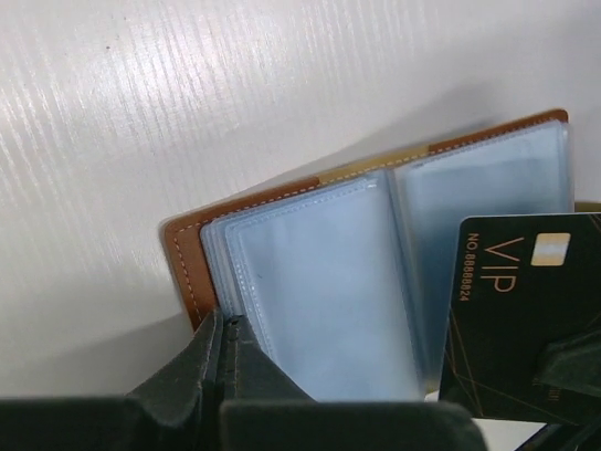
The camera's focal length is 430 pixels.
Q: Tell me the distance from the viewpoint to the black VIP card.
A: about 13.9 cm
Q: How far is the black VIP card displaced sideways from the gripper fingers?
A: right 9.6 cm
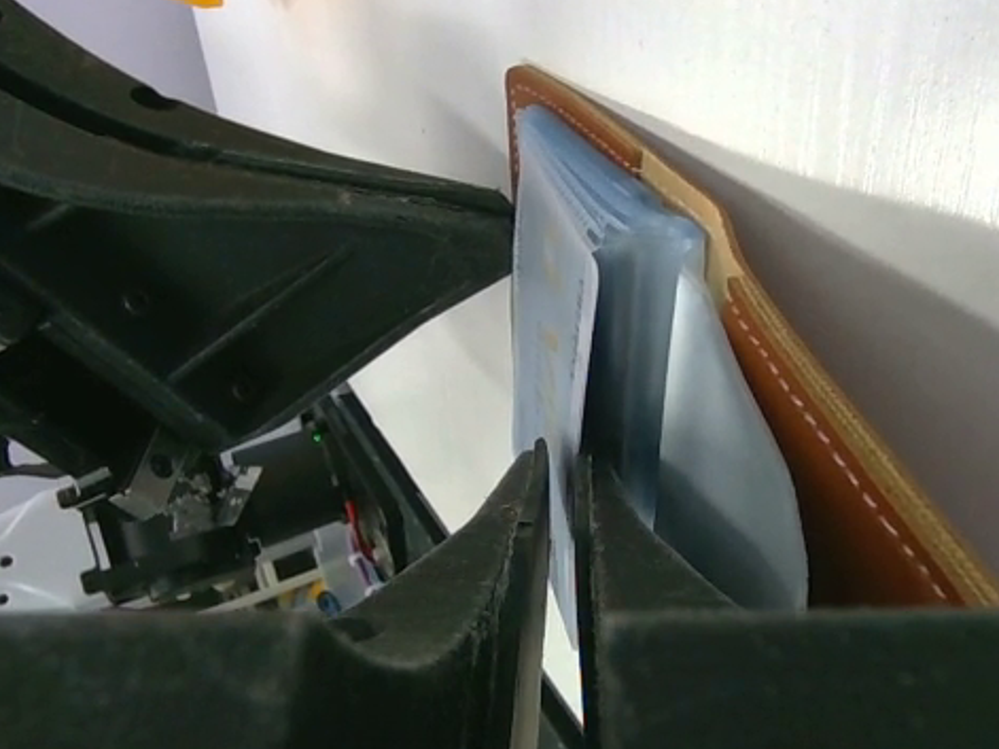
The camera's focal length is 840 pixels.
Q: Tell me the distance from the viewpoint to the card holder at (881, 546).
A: about 9.5 cm
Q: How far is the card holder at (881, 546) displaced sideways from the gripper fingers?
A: right 3.8 cm
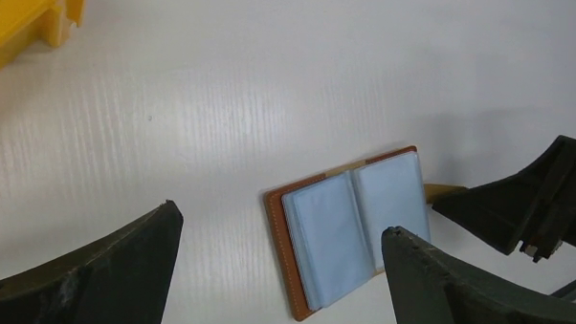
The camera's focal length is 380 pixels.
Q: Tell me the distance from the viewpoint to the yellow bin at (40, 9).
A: about 13.6 cm
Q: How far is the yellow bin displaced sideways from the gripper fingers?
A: left 8.7 cm
